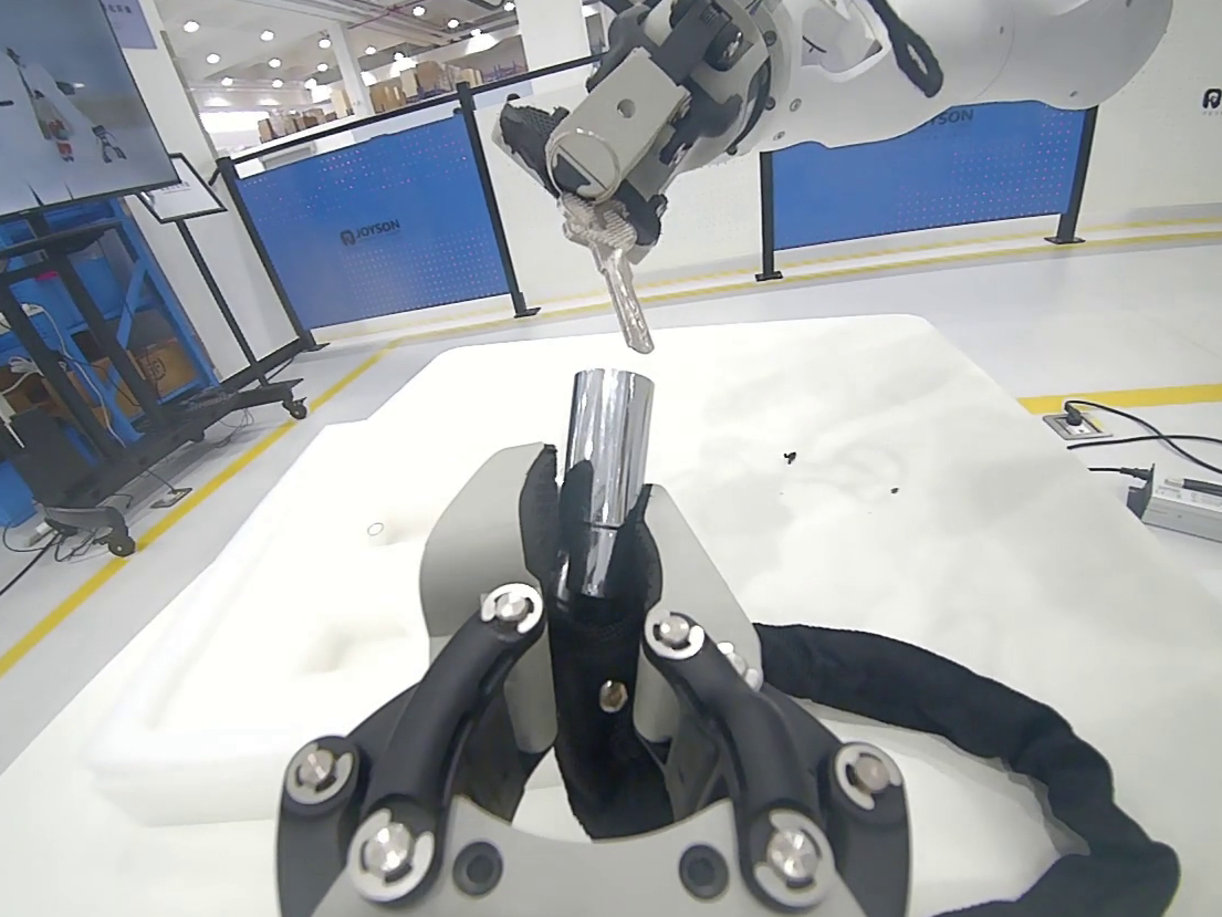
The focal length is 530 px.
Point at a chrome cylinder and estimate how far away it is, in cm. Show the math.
Pixel: (608, 433)
Edge pixels: (588, 596), (615, 371)
Size in pixels = sqrt((615 - 588)^2 + (596 - 371)^2) = 227 px
Real size ≈ 5.0 cm
Depth = focal length * real size / size in pixels = 530 * 5.0 / 227 = 11.7 cm
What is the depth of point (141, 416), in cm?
233.7
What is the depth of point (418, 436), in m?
0.427
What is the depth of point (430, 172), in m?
2.796
